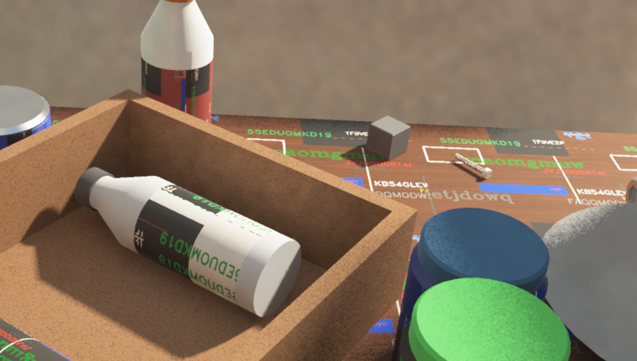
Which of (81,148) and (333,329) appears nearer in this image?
(333,329)

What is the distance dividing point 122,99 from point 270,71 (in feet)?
1.07

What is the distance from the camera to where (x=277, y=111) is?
1031 mm

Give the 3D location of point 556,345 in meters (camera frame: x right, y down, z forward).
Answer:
(0.112, 0.078, 0.423)

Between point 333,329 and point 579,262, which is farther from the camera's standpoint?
point 579,262

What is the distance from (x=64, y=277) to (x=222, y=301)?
0.368 ft

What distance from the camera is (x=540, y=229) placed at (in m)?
0.73

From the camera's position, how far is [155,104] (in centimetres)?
69.5

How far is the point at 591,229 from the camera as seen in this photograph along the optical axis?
27.94 inches

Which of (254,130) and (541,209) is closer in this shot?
(541,209)

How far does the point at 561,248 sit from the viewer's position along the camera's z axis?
0.68 metres

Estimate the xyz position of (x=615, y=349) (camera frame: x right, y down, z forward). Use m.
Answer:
(0.199, 0.113, 0.600)

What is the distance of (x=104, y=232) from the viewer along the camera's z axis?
0.67m

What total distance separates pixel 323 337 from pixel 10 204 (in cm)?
24.8

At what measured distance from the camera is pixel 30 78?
986 mm

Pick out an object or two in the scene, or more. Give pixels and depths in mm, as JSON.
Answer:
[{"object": "cube", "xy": [387, 138], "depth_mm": 794}, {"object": "bottle", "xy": [195, 238], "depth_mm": 596}, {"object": "bolt", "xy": [483, 171], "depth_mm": 789}]

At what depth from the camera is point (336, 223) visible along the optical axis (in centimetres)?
63.2

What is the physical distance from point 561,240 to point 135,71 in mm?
519
